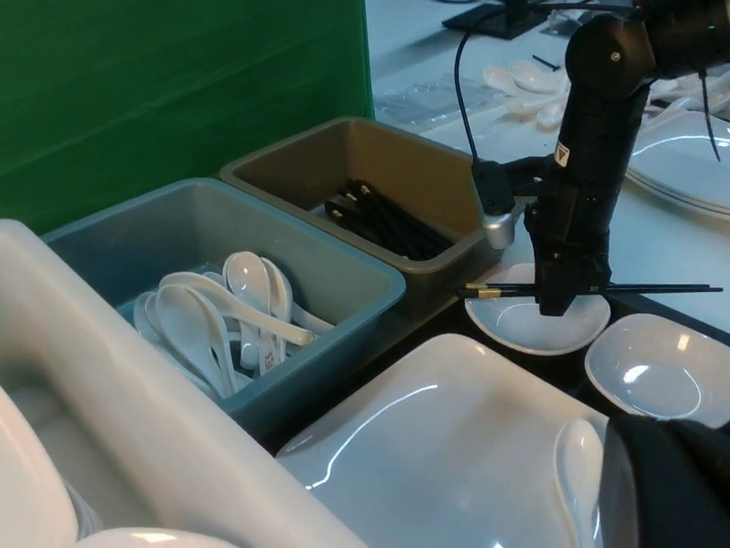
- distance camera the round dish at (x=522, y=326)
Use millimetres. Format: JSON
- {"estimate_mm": 670}
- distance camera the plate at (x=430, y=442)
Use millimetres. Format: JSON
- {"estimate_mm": 558}
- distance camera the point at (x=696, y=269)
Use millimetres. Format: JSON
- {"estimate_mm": 761}
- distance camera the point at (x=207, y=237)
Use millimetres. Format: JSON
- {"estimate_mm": 776}
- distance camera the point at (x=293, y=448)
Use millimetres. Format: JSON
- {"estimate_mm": 541}
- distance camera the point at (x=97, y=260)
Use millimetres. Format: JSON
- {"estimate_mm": 692}
